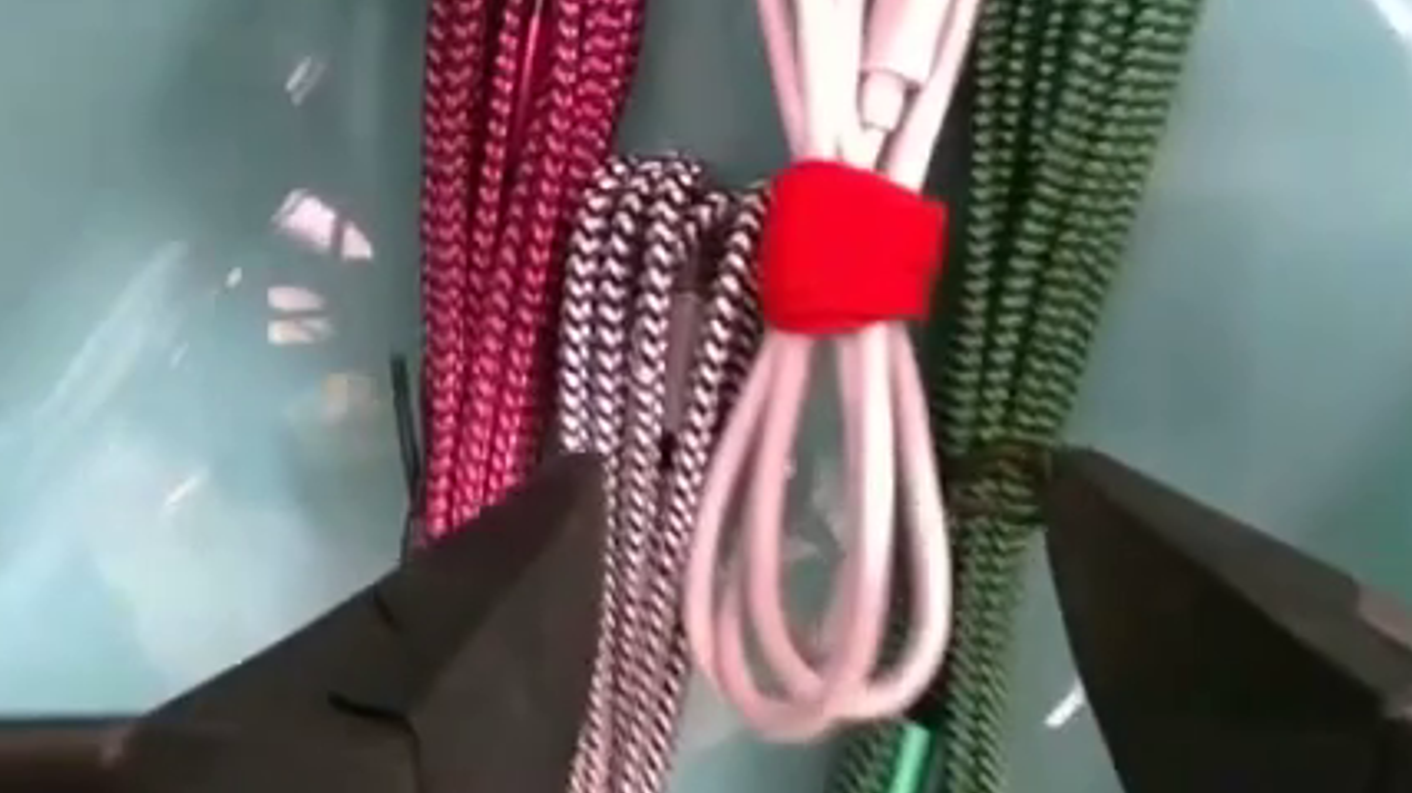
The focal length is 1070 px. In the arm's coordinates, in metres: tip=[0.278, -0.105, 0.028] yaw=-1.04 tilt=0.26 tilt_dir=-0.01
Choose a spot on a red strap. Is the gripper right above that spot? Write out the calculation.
Red strap: pixel (854, 236)
Spot straight below the gripper: (830, 471)
Gap right in the image ≈ 0.003 m
Gap up in the image ≈ 0.025 m
Image right, in the arm's axes = (cos(yaw), sin(yaw)) = (cos(-1.04), sin(-1.04)) = (0.506, -0.862)
Image up, in the arm's axes = (-sin(yaw), cos(yaw)) = (0.862, 0.506)
Move = gap right · image right + gap up · image up = 0.003 · (0.506, -0.862) + 0.025 · (0.862, 0.506) = (0.023, 0.010) m
Goal = tip + move = (0.278, -0.105) + (0.023, 0.010) = (0.301, -0.095) m
Distance to move = √(0.023² + 0.010²) = 0.025 m
Lined up (within 0.02 m)? 0.025 ≥ 0.02, so no
